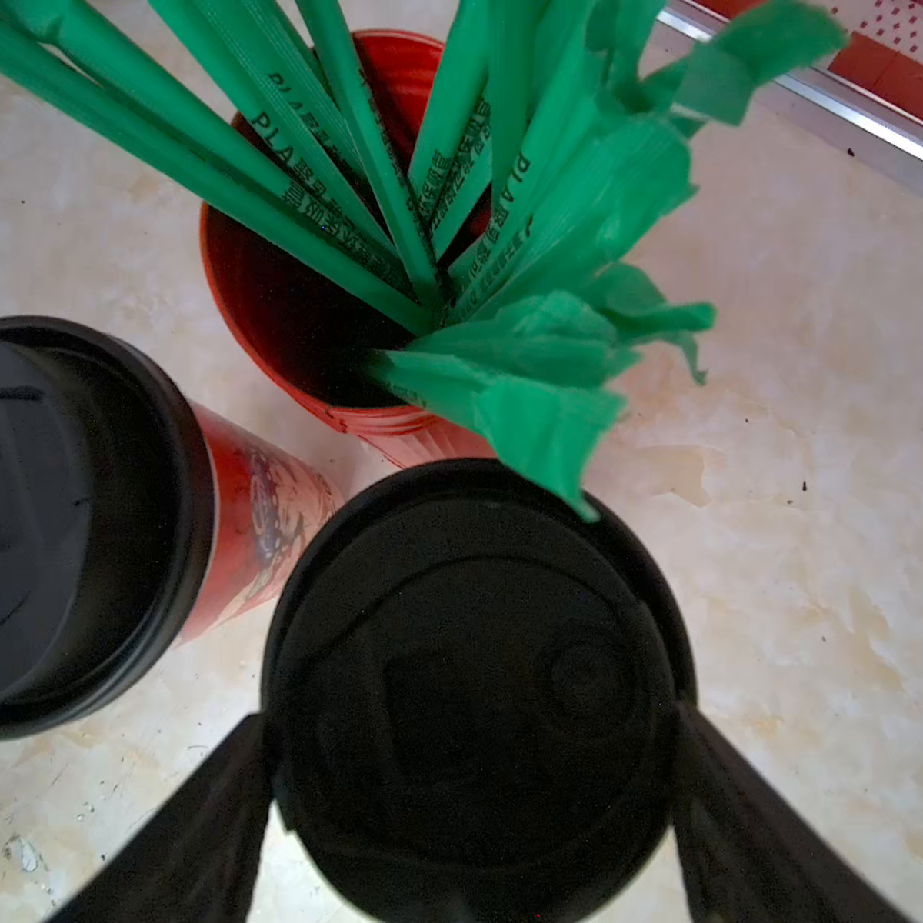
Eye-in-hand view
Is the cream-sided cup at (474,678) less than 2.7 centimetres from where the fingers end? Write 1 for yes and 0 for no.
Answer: 1
